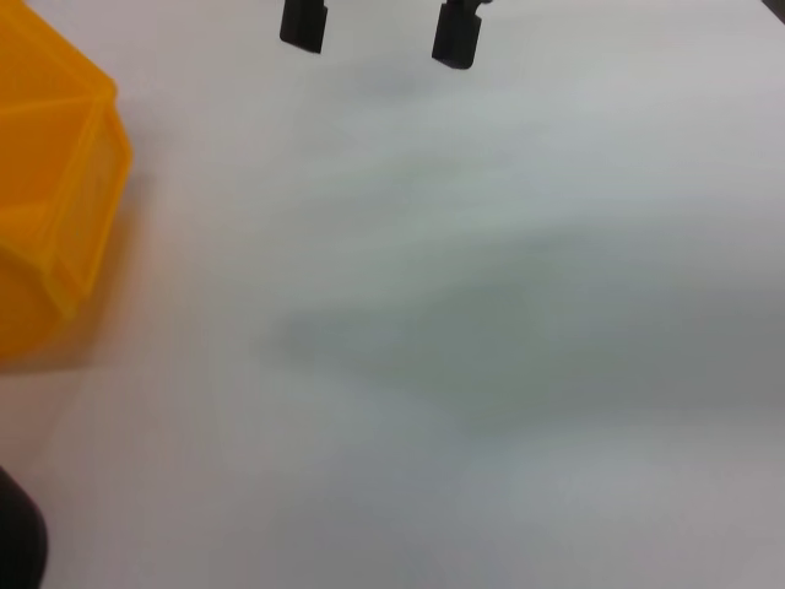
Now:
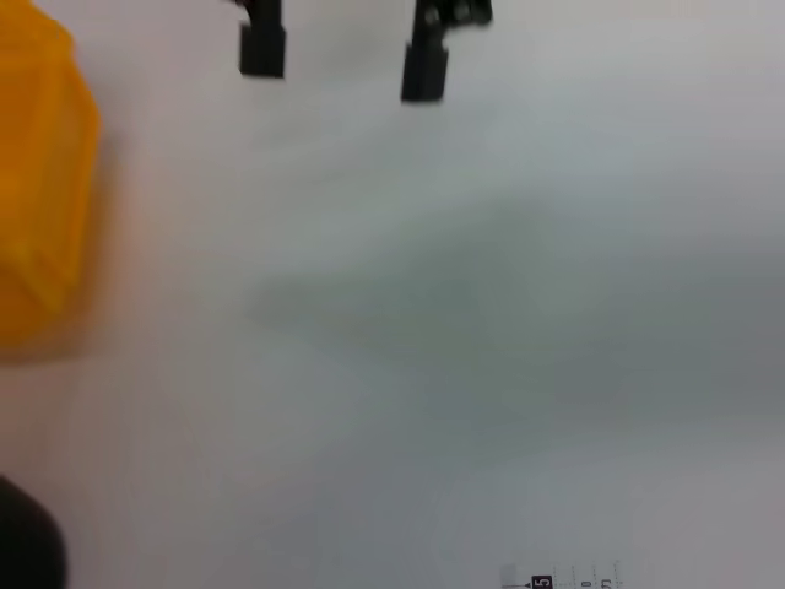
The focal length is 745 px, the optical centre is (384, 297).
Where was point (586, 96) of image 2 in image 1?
[603, 190]
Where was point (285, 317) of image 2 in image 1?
[311, 369]
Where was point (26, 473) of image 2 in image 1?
[64, 494]
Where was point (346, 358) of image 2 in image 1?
[363, 410]
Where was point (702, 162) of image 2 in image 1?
[707, 253]
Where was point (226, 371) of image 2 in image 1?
[253, 414]
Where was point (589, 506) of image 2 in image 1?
[581, 559]
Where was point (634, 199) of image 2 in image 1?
[642, 283]
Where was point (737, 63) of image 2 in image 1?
[746, 167]
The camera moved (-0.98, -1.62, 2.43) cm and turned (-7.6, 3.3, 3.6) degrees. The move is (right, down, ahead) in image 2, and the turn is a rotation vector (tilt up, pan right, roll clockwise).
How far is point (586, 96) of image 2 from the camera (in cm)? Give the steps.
In image 1: (603, 190)
Lens distortion: small
With the camera's turn undone = (603, 190) rotated by (7.6, -3.3, -3.6) degrees = (552, 76)
Disparity in x = 552 − 586 = -34 px
Pixels from centre = 552 − 384 = 168 px
Depth = (focal length × move right − pixels from centre × move ahead) ÷ disparity = (745 × (-0.98) − 168 × 2.43) ÷ (-34) = (-730.1 − 408.24) ÷ (-34) = -1138.34 ÷ (-34) = 33.5 cm
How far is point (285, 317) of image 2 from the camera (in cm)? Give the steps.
In image 1: (311, 369)
Lens distortion: small
With the camera's turn undone = (311, 369) rotated by (7.6, -3.3, -3.6) degrees = (269, 276)
Disparity in y = 276 − 317 = -41 px
Pixels from centre = 276 − 297 = -21 px
Depth = (focal length × move down − pixels from centre × move ahead) ÷ disparity = (745 × (-1.62) − (-21) × 2.43) ÷ (-41) = (-1206.9 − (-51.03)) ÷ (-41) = -1155.87 ÷ (-41) = 28.2 cm
